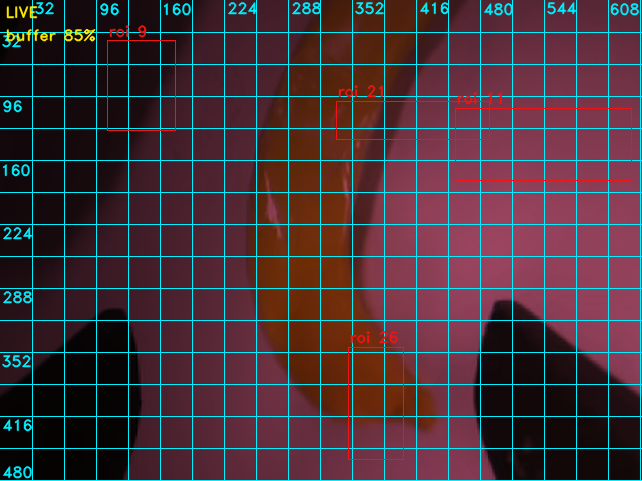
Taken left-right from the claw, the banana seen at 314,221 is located 0.1 inches right.
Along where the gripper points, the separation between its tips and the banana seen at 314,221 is 3.1 inches.
